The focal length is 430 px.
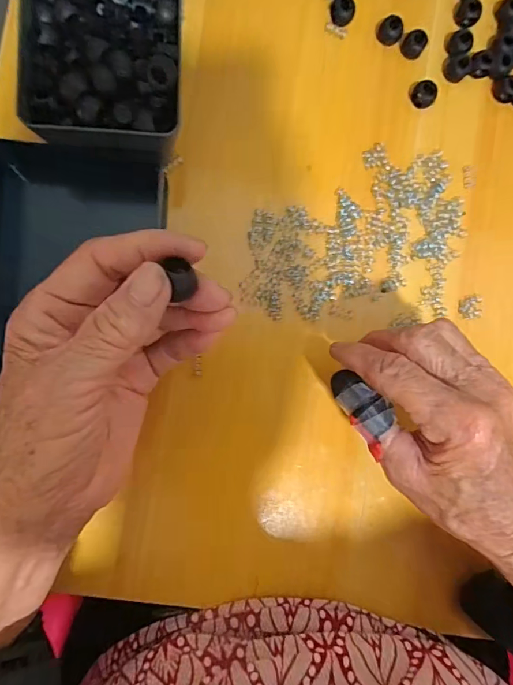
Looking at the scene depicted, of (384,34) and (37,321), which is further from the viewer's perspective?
(384,34)

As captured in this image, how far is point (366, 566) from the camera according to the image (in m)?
0.301

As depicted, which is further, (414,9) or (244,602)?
(414,9)

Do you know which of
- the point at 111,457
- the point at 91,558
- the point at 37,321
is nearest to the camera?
the point at 37,321

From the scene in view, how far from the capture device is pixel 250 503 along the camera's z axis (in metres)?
0.292

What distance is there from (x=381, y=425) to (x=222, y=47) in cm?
28.2

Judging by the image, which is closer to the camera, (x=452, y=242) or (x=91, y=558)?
(x=91, y=558)

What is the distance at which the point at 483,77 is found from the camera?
0.330 meters

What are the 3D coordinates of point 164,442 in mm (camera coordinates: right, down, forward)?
(-62, 68, 282)

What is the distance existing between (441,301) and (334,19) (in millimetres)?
217

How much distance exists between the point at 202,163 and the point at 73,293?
166 mm

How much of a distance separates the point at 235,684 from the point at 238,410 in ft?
0.500

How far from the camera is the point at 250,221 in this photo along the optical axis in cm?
30.2

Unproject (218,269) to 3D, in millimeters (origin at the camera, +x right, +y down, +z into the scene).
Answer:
(-26, -50, 296)

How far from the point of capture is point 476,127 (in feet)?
1.084

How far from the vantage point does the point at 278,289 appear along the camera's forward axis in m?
0.300

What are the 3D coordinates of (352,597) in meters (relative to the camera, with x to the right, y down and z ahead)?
(0.069, 0.184, 0.301)

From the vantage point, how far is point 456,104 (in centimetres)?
32.8

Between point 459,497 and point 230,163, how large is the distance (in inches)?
9.99

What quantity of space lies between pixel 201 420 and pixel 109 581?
122 millimetres

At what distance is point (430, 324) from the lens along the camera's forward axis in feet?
0.744

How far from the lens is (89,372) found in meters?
0.157

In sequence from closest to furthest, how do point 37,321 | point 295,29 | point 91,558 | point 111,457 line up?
1. point 37,321
2. point 111,457
3. point 91,558
4. point 295,29
